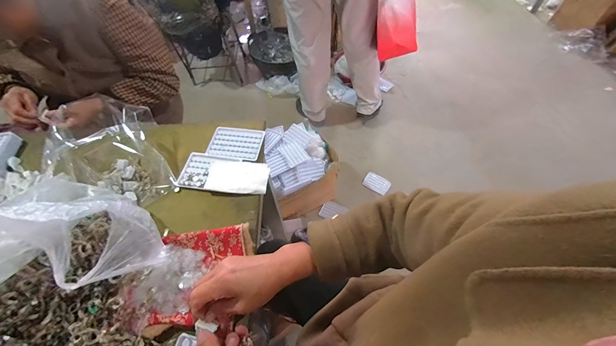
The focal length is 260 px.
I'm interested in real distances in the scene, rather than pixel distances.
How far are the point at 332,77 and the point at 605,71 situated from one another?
5.822 ft

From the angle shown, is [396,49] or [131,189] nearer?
[131,189]

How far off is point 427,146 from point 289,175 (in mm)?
841

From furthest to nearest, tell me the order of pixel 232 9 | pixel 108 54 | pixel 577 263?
pixel 232 9 → pixel 108 54 → pixel 577 263

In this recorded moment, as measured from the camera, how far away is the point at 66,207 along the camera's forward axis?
38.9cm

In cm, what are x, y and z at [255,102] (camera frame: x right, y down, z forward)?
(-30.6, -41.4, 153.4)

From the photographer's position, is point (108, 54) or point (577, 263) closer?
point (577, 263)

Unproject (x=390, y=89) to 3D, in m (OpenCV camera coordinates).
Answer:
(0.556, -0.567, 1.780)

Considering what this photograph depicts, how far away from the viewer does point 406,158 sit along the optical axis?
1.456 metres

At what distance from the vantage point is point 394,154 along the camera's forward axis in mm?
1493

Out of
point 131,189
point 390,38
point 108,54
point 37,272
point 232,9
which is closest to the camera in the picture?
point 37,272

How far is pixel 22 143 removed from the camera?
0.659 m

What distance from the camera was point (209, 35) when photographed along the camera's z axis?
149.1 cm

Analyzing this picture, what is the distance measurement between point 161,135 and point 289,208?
2.105 feet

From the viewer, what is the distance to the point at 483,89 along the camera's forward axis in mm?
1690

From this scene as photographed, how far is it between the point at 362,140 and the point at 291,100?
0.556 meters

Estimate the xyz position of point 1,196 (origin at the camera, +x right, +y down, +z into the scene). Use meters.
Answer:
(-0.681, 0.052, 0.584)

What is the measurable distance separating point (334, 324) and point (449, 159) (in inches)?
46.77

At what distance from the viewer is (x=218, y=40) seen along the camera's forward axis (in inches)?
60.08

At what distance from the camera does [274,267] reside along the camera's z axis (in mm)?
347

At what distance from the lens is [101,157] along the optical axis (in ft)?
2.063

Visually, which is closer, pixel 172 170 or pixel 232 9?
pixel 172 170

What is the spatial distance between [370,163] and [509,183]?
2.212 ft
